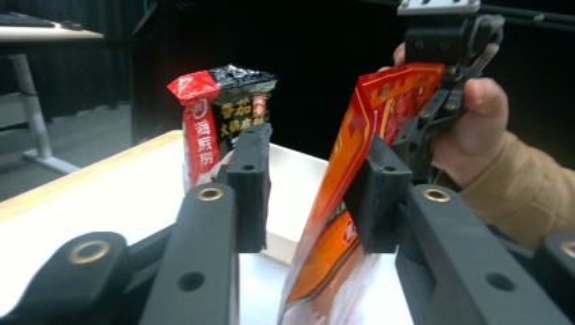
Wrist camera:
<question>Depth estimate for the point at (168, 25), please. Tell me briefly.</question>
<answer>Somewhere near 131.8 cm.</answer>
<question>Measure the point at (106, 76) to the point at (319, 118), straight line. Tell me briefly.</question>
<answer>Straight line: 199.7 cm.</answer>
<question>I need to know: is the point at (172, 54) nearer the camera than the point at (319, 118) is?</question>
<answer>no</answer>
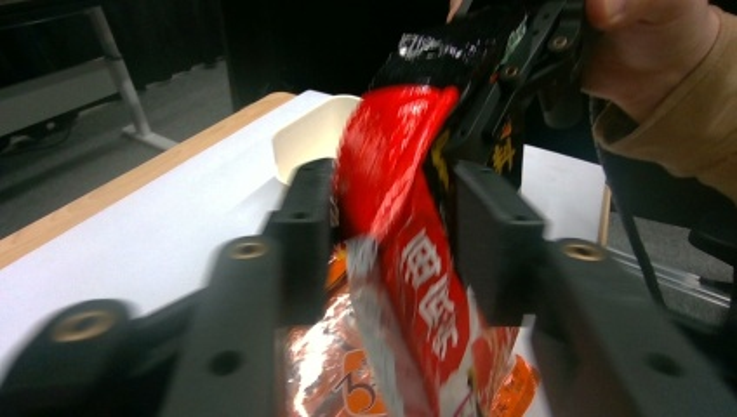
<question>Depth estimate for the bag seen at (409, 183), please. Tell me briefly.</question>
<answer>Somewhere near 9.1 cm.</answer>
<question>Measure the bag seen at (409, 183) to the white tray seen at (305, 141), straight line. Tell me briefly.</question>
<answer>Straight line: 36.8 cm.</answer>
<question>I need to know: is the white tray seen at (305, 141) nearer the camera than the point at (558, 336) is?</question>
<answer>no</answer>
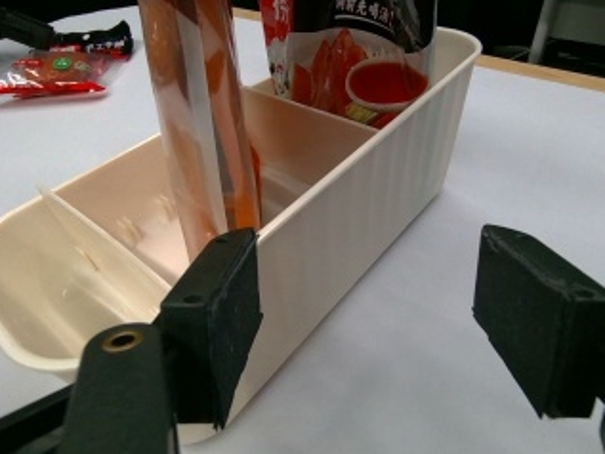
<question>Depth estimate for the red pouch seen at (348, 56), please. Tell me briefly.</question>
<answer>Somewhere near 20.9 cm.</answer>
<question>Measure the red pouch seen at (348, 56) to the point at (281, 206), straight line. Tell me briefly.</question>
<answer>Straight line: 9.9 cm.</answer>
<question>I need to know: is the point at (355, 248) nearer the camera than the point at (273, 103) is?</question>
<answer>yes</answer>
